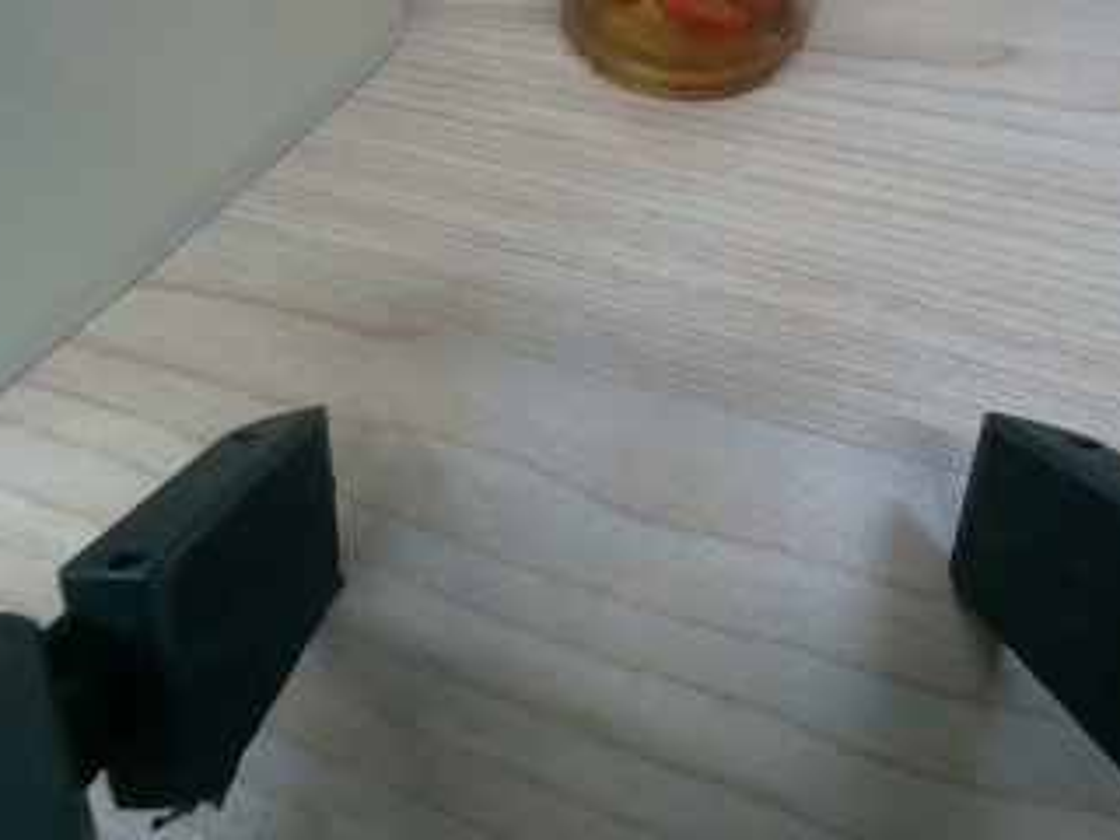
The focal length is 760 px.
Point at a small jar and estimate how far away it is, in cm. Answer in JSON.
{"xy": [677, 47], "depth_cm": 13.4}
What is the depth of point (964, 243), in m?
0.126
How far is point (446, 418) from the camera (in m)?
0.112
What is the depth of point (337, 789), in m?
0.089
